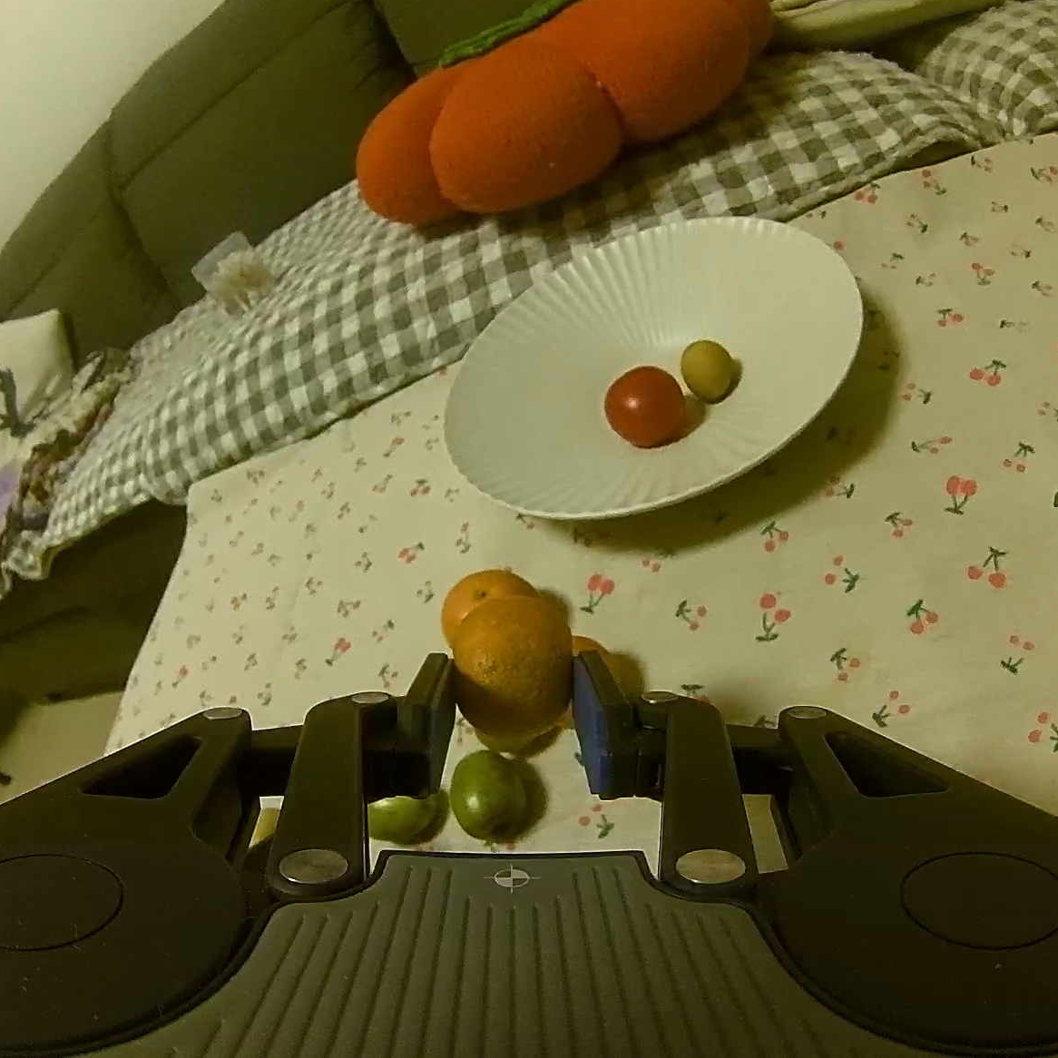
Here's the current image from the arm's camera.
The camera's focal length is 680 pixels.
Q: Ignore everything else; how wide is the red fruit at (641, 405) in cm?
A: 3.5 cm.
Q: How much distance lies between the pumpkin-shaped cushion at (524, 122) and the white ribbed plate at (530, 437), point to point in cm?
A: 20.2 cm.
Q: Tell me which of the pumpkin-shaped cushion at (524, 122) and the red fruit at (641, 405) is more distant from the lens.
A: The pumpkin-shaped cushion.
